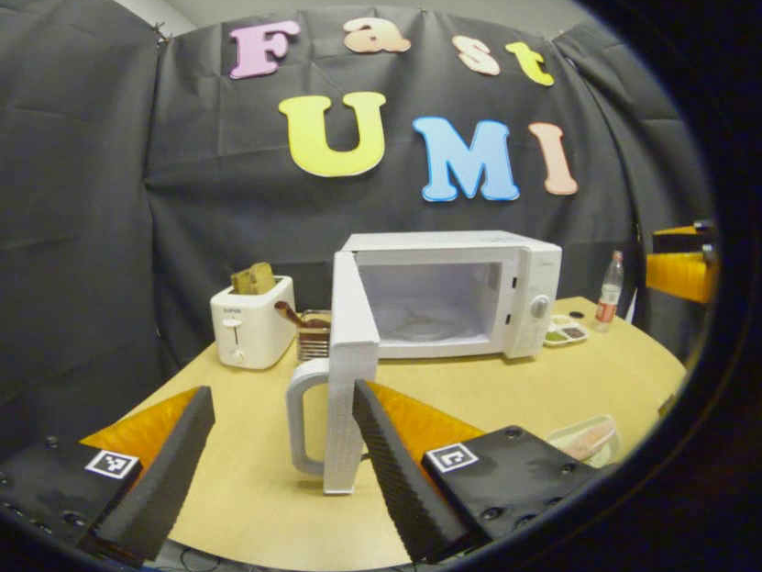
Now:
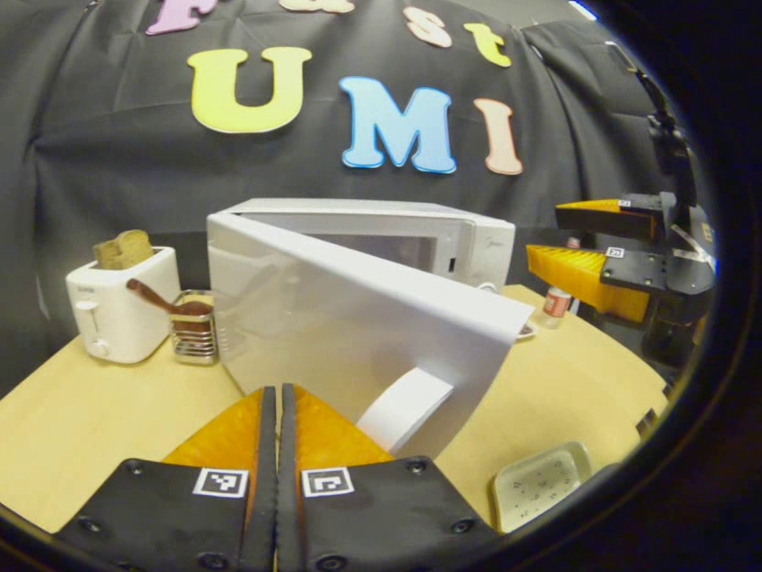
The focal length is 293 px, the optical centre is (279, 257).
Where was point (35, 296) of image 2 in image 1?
[151, 313]
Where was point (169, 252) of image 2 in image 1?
[288, 280]
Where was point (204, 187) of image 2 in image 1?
[306, 224]
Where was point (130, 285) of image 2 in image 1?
[278, 306]
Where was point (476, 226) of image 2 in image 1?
[530, 251]
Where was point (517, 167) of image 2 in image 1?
[573, 187]
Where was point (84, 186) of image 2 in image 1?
[198, 221]
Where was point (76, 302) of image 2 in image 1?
[221, 320]
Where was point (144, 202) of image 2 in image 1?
[254, 237]
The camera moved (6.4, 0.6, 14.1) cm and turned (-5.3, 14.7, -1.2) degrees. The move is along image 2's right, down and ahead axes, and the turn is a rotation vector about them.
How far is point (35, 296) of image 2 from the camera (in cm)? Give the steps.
Same point in image 1: (151, 313)
Lens distortion: too large to triangulate
Depth ≈ 64.0 cm
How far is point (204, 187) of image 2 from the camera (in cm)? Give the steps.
Same point in image 1: (306, 224)
Lens distortion: too large to triangulate
Depth ≈ 73.4 cm
